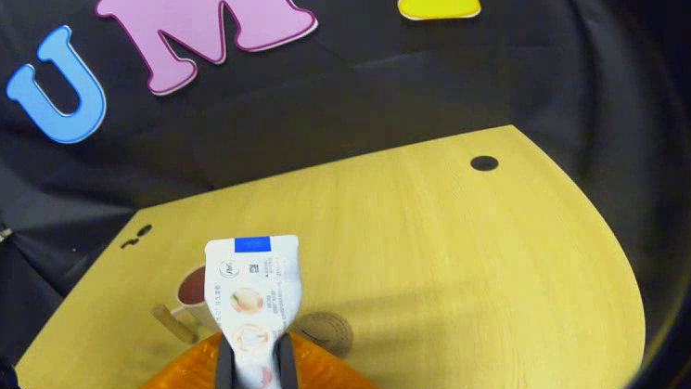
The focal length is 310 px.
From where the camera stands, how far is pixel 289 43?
0.457 m

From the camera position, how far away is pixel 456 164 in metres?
0.529

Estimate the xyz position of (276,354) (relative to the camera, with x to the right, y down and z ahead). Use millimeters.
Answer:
(-25, 80, 112)

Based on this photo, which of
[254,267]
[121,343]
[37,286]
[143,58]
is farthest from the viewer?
[37,286]

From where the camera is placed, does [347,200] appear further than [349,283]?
Yes

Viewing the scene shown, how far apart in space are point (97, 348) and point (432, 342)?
0.536 metres

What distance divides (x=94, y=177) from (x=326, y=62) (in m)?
0.696

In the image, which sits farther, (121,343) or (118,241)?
(118,241)

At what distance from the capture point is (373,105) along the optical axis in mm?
564

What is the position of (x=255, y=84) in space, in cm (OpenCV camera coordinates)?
(-15.5, -23.8, 50.9)

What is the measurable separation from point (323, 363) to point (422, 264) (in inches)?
11.27

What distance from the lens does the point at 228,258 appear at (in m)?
0.125

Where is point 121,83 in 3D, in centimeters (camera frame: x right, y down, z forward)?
(-43.2, -27.4, 44.2)

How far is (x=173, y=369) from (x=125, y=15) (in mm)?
617

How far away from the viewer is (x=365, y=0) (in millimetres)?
406

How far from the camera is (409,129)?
0.609m

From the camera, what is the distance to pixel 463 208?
0.433 meters

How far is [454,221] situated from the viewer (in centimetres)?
41.8

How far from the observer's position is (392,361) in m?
0.264

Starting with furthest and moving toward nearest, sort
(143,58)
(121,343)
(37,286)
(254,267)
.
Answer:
(37,286) > (143,58) > (121,343) > (254,267)

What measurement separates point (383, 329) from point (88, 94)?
0.735 meters

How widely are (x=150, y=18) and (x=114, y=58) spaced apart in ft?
0.418
